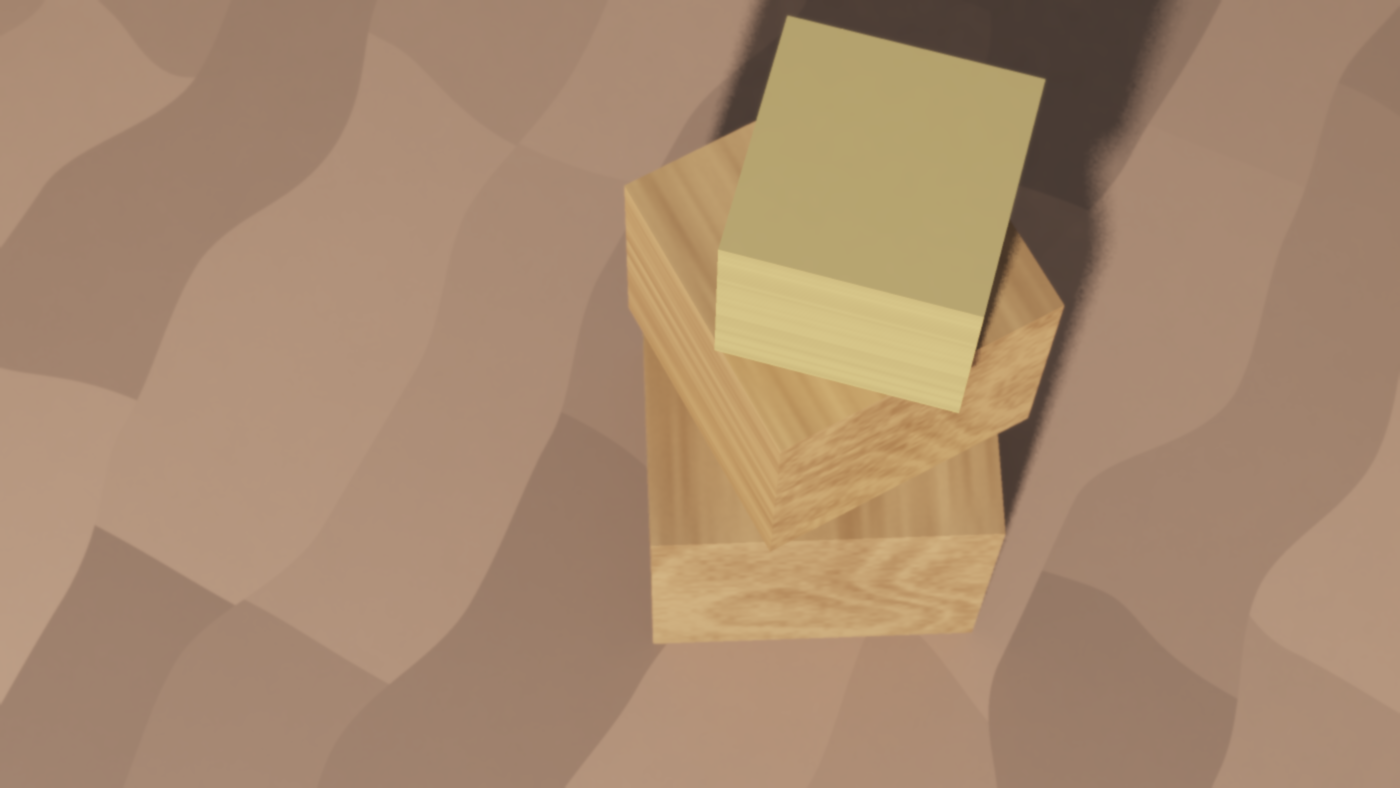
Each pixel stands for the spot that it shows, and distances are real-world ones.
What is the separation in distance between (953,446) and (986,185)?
6.3cm

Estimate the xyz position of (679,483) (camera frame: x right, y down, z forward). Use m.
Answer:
(-0.003, 0.011, 0.373)

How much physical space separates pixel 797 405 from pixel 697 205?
1.08 inches

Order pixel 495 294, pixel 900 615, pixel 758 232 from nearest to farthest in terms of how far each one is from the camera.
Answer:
pixel 758 232, pixel 900 615, pixel 495 294

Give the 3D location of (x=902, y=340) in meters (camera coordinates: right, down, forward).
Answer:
(0.022, -0.006, 0.322)

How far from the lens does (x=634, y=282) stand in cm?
37.0

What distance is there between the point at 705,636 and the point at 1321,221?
11.1cm

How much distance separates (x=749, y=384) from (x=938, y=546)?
0.049 m

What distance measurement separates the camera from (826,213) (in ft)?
1.030

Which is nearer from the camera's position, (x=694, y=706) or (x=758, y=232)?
(x=758, y=232)

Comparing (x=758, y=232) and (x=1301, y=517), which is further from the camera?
(x=1301, y=517)

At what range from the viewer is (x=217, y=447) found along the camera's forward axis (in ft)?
1.383

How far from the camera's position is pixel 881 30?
0.446 m

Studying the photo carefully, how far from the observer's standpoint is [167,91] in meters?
0.442

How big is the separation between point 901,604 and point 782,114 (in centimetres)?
10.1

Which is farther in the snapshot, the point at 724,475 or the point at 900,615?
the point at 900,615

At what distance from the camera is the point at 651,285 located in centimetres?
36.0

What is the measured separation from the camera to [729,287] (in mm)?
321

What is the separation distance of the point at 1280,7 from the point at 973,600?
112 millimetres

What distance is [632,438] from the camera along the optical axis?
0.423 meters

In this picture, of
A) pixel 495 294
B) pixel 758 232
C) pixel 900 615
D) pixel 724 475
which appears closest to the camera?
pixel 758 232

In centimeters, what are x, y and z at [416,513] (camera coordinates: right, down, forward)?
(-4.0, 1.7, 41.8)

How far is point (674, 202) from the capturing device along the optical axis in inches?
13.62
